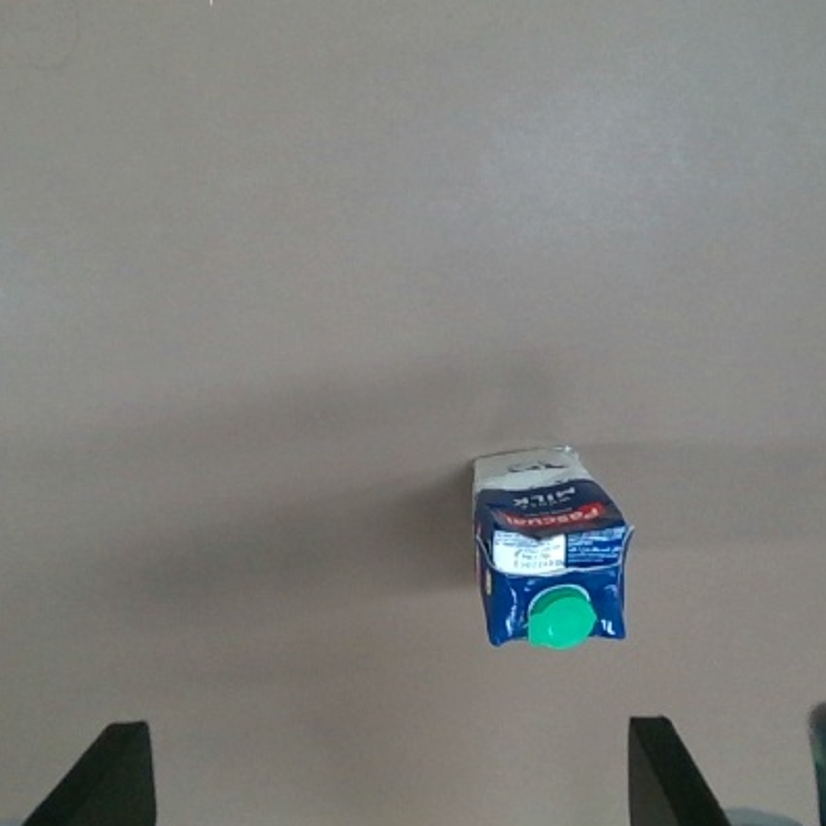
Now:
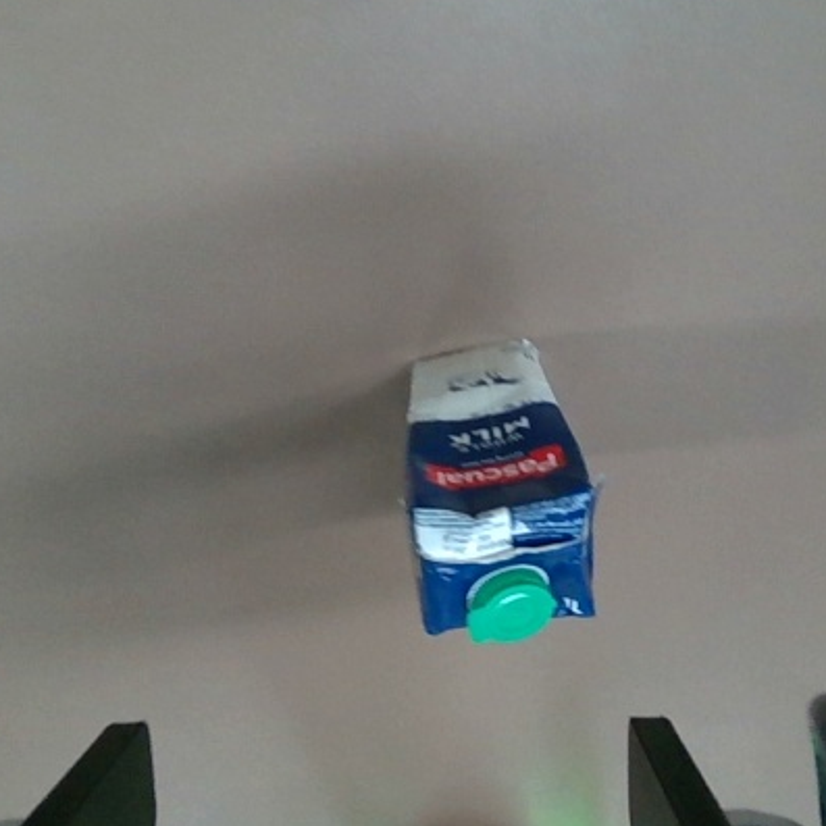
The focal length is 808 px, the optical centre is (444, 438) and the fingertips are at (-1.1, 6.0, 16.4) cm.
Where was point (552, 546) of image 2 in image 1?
[595, 567]
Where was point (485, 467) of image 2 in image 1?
[543, 516]
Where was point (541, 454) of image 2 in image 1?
[587, 508]
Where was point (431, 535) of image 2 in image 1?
[505, 552]
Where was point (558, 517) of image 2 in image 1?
[602, 543]
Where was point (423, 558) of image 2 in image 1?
[496, 573]
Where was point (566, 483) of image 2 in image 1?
[607, 522]
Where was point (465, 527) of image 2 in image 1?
[531, 546]
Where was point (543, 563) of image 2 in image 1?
[586, 584]
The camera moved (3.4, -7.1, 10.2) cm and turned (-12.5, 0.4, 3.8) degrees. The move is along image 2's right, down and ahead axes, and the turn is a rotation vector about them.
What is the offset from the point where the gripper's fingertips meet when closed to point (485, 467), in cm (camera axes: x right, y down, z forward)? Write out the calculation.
In image 1: (543, 516)
Lens distortion: small
Without the rotation = (543, 516) rotated by (12.5, -0.4, -3.8) degrees = (537, 333)
Disparity in y = 333 - 467 = -134 px
Pixels from centre = 333 - 438 = -105 px
Depth = (focal length · move down - pixels from centre · move ahead) / disparity = (808 · (-7.1) - (-105) · 10.2) / (-134) = (-5736.8 - (-1071)) / (-134) = -4665.8 / (-134) = 34.8 cm
Right of the camera = (x - centre x) · depth / focal length = (485 - 444) · 34.8 / 808 = 1.8 cm
Down from the camera = (y - centre y) · depth / focal length = (467 - 438) · 34.8 / 808 = 1.2 cm
Offset = (right, down, depth) - fingertips = (1.8, 1.2, 34.8) - (-1.1, 6.0, 16.4) = (2.9, -4.8, 18.4) cm
Between the fingers? no
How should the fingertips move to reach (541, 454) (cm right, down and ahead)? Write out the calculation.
In image 1: (587, 508)
Lens distortion: small
Without the rotation = (587, 508) rotated by (12.5, -0.4, -3.8) degrees = (581, 322)
Disparity in y = 322 - 454 = -132 px
Pixels from centre = 322 - 438 = -116 px
Depth = (focal length · move down - pixels from centre · move ahead) / disparity = (808 · (-7.1) - (-116) · 10.2) / (-132) = (-5736.8 - (-1183.2)) / (-132) = -4553.6 / (-132) = 34.5 cm
Right of the camera = (x - centre x) · depth / focal length = (541 - 444) · 34.5 / 808 = 4.1 cm
Down from the camera = (y - centre y) · depth / focal length = (454 - 438) · 34.5 / 808 = 0.7 cm
Offset = (right, down, depth) - fingertips = (4.1, 0.7, 34.5) - (-1.1, 6.0, 16.4) = (5.2, -5.3, 18.1) cm
Between the fingers? no
